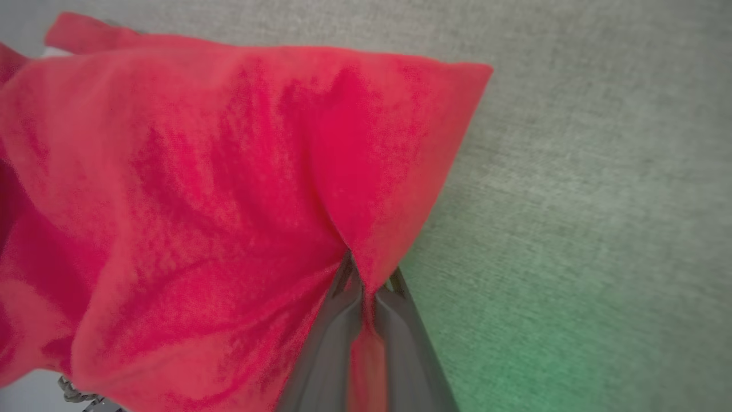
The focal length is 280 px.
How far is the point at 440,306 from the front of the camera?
0.311ft

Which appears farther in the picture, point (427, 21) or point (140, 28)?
point (140, 28)

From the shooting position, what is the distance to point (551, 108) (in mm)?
89

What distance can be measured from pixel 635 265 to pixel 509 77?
6.9 cm

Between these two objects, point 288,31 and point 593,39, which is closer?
point 593,39

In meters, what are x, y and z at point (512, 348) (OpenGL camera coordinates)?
(0.047, -0.046, -0.089)

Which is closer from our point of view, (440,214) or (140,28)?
(440,214)

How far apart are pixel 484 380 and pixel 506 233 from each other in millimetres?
48

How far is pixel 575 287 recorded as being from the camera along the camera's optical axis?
0.278ft

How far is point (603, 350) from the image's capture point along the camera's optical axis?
0.271 ft

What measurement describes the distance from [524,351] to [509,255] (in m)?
0.031

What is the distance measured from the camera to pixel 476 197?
9.3 cm

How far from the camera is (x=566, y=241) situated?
86 millimetres

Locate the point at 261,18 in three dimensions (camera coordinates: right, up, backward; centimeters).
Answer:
(-4.4, 8.0, -11.8)

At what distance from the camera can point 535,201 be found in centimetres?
8.8

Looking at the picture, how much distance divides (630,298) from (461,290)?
0.160 ft

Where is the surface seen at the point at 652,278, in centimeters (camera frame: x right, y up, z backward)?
(8.5, -2.2, -8.0)

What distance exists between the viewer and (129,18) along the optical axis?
0.466ft

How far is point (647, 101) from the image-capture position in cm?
8.2

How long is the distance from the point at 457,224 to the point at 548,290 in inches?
1.33

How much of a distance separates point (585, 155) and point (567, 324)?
0.052m
